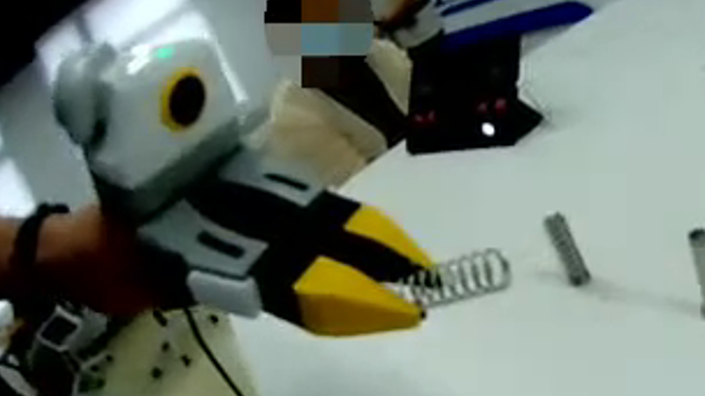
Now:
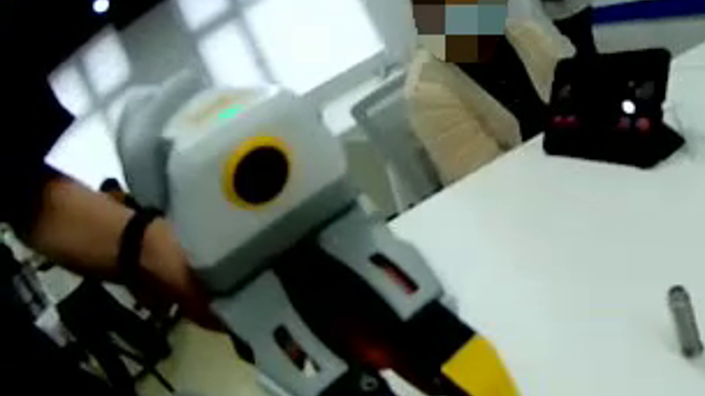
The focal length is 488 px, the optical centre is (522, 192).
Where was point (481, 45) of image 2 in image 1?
[341, 68]
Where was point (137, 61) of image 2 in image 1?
[8, 129]
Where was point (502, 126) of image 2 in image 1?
[367, 141]
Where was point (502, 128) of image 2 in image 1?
[367, 143]
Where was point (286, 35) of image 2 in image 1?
hidden
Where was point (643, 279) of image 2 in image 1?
[519, 230]
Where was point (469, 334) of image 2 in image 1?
[345, 204]
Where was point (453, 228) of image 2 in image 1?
hidden
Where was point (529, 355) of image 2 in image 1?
hidden
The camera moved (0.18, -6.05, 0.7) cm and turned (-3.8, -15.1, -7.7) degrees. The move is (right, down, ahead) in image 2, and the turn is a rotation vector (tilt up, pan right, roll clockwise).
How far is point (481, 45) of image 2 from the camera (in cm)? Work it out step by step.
Match in image 1: (341, 68)
Lens distortion: too large to triangulate
Depth ≈ 99.2 cm
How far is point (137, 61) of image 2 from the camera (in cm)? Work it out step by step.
Match in image 1: (8, 129)
Lens distortion: too large to triangulate
Depth ≈ 330.7 cm
